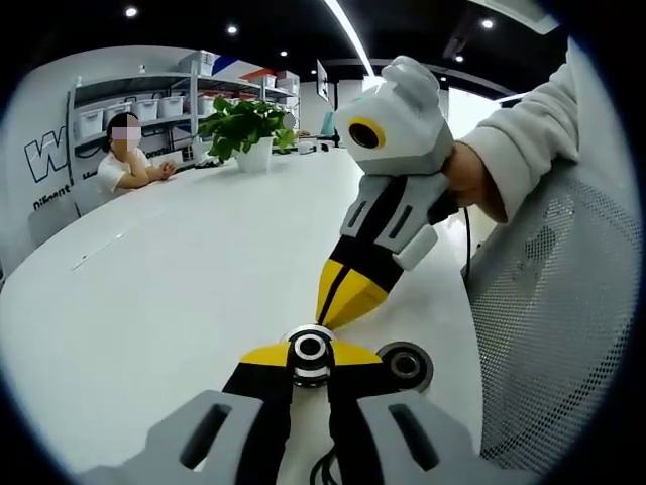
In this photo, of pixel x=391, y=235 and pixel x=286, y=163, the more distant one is pixel x=286, y=163.
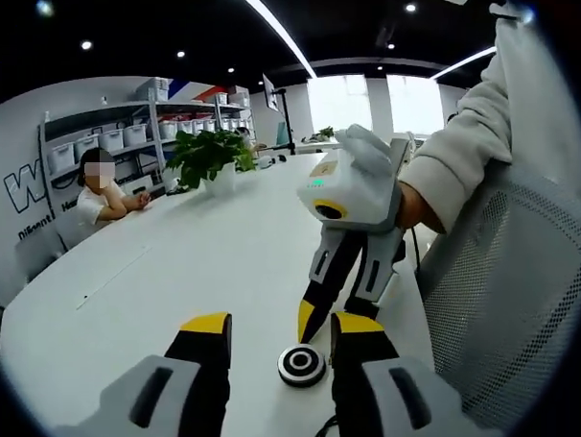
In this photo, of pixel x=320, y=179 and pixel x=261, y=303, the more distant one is pixel x=261, y=303.
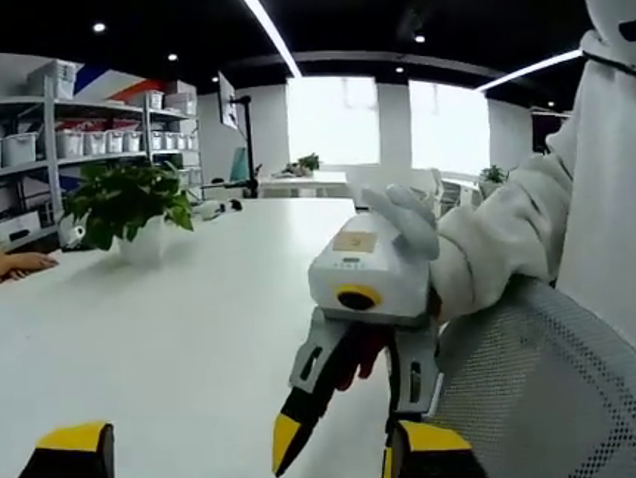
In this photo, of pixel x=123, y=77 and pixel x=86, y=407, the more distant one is pixel x=123, y=77.
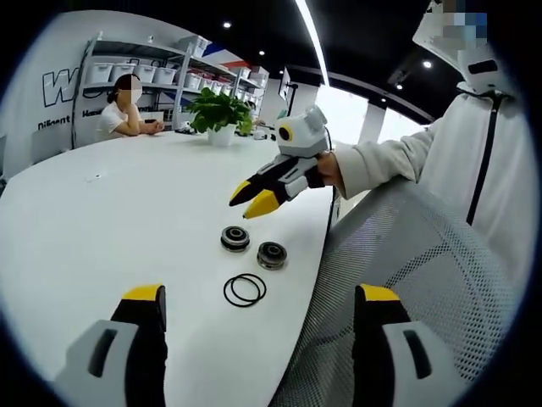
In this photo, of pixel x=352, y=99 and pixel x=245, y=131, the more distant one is pixel x=352, y=99.
